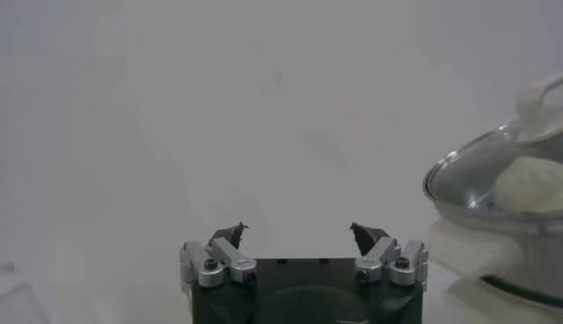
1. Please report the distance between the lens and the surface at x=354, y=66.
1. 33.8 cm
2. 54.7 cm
2. 54.7 cm
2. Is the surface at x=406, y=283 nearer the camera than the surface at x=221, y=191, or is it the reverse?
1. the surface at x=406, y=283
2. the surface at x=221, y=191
1. the surface at x=406, y=283
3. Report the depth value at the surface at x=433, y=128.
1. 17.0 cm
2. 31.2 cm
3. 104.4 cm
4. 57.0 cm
4. 57.0 cm
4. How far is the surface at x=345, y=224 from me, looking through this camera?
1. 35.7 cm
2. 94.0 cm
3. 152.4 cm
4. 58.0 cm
4. 58.0 cm
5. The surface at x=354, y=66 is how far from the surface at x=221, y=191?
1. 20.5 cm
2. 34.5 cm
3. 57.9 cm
2. 34.5 cm
